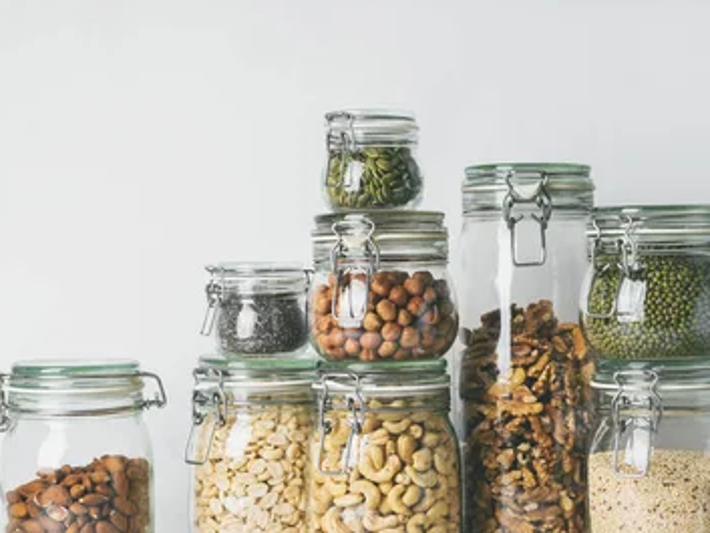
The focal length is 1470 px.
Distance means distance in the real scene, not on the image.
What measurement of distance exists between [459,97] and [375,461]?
19.2 inches

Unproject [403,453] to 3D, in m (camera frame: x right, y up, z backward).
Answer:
(0.04, -0.17, -1.31)

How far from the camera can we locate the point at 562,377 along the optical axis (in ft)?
4.52

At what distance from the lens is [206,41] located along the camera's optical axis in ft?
5.33

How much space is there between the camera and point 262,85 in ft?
5.33

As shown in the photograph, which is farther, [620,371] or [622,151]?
[622,151]

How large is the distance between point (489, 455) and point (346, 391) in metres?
0.16

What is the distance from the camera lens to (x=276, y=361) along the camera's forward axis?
4.64ft

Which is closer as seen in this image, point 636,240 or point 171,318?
point 636,240

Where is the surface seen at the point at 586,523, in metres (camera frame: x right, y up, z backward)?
(0.22, -0.24, -1.38)

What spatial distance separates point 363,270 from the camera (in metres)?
1.35

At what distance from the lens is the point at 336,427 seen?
1342 mm

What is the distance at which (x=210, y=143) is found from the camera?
1.62 metres

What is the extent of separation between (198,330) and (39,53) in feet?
1.15

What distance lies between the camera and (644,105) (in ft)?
5.33

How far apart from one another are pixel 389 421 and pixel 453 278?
257 millimetres

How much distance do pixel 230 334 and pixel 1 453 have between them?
0.27 metres

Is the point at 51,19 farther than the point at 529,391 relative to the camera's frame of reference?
Yes

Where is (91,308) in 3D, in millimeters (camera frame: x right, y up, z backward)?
(-290, -46, -1621)

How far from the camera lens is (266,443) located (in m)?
1.40

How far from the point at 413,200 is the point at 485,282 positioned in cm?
11
